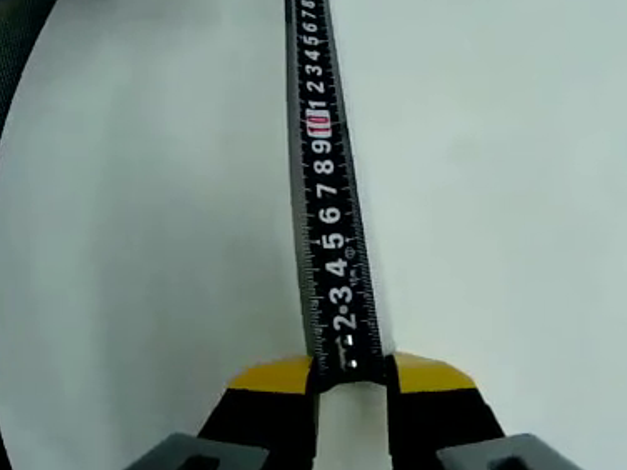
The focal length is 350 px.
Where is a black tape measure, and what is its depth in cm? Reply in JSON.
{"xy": [334, 264], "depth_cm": 12.1}
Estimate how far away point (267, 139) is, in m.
0.159
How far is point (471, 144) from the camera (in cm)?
15.8
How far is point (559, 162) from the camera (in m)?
0.156
